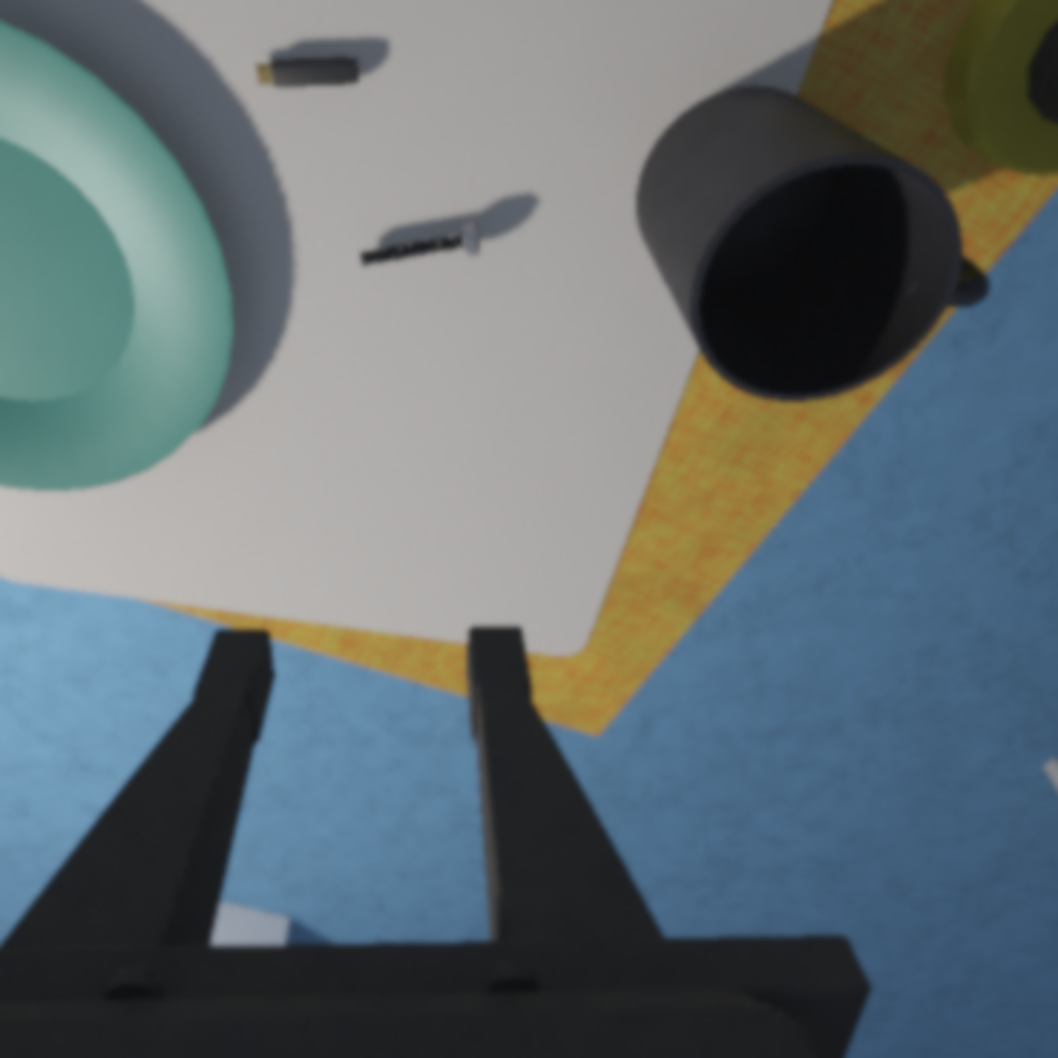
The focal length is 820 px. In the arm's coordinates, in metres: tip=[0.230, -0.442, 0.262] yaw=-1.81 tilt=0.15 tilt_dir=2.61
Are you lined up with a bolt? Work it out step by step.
Bolt: pixel (424, 248)
Spot straight below the gripper: (432, 172)
Error right in the image ≈ -0.004 m
Error up in the image ≈ -0.032 m
Image right, in the arm's axes = (cos(yaw), sin(yaw)) = (cos(-1.81), sin(-1.81)) = (-0.237, -0.972)
Image up, in the arm's axes = (-sin(yaw), cos(yaw)) = (0.972, -0.237)
Move = error right · image right + error up · image up = -0.004 · (-0.237, -0.972) + (-0.032) · (0.972, -0.237) = (-0.030, 0.011) m
Goal = tip + move = (0.230, -0.442) + (-0.030, 0.011) = (0.200, -0.431) m
Distance to move = √((-0.030)² + 0.011²) = 0.032 m
Lined up (within 0.02 m)? 0.032 ≥ 0.02, so no
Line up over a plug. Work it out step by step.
Plug: pixel (309, 73)
Spot straight below the gripper: (432, 172)
Error right in the image ≈ -0.050 m
Error up in the image ≈ 0.041 m
Image right, in the arm's axes = (cos(yaw), sin(yaw)) = (cos(-1.81), sin(-1.81)) = (-0.237, -0.972)
Image up, in the arm's axes = (-sin(yaw), cos(yaw)) = (0.972, -0.237)
Move = error right · image right + error up · image up = -0.050 · (-0.237, -0.972) + 0.041 · (0.972, -0.237) = (0.052, 0.039) m
Goal = tip + move = (0.230, -0.442) + (0.052, 0.039) = (0.282, -0.403) m
Distance to move = √(0.052² + 0.039²) = 0.065 m
Lined up already (within 0.02 m)? 0.065 ≥ 0.02, so no
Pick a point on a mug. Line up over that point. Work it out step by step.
Mug: pixel (803, 248)
Spot straight below the gripper: (432, 172)
Error right in the image ≈ 0.170 m
Error up in the image ≈ -0.031 m
Image right, in the arm's axes = (cos(yaw), sin(yaw)) = (cos(-1.81), sin(-1.81)) = (-0.237, -0.972)
Image up, in the arm's axes = (-sin(yaw), cos(yaw)) = (0.972, -0.237)
Move = error right · image right + error up · image up = 0.170 · (-0.237, -0.972) + (-0.031) · (0.972, -0.237) = (-0.070, -0.158) m
Goal = tip + move = (0.230, -0.442) + (-0.070, -0.158) = (0.160, -0.600) m
Distance to move = √((-0.070)² + (-0.158)²) = 0.173 m
Lined up already (within 0.02 m)? 0.173 ≥ 0.02, so no
